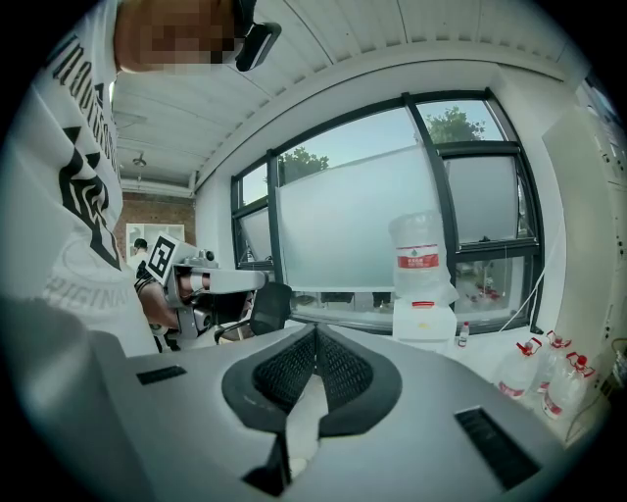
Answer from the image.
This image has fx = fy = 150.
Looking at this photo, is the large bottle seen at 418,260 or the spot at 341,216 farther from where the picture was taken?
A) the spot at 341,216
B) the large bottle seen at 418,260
A) the spot at 341,216
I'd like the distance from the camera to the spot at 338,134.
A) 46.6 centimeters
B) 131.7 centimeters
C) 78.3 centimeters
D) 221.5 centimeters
B) 131.7 centimeters
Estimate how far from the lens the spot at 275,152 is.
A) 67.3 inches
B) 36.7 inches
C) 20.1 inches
A) 67.3 inches
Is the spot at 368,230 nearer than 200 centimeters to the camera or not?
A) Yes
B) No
A) Yes
